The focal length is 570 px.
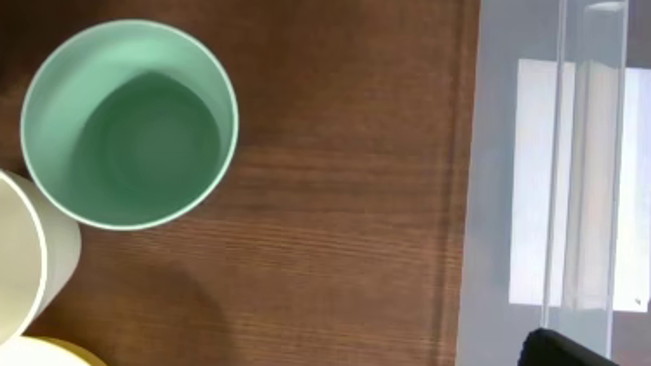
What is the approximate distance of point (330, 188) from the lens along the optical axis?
0.290m

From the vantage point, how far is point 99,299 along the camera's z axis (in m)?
0.270

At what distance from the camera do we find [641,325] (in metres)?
0.309

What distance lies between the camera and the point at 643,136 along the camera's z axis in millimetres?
311

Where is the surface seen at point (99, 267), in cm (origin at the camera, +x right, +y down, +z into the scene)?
(-11.3, 4.3, 27.1)

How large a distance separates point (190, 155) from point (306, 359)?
117 mm

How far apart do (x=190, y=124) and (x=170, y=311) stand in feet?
0.308

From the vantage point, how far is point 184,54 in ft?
0.711

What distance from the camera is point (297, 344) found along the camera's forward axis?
0.931 feet

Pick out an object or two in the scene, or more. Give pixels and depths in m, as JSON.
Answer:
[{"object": "green cup", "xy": [131, 124], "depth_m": 0.273}]

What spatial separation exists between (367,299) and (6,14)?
0.236m

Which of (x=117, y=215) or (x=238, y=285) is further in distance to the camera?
(x=238, y=285)

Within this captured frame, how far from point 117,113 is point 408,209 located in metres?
0.154

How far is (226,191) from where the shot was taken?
281mm

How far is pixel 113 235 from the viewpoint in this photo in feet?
0.894

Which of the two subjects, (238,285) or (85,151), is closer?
(85,151)

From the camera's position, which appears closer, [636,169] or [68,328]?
[68,328]

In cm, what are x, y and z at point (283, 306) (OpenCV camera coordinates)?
(-2.2, 6.1, 28.3)
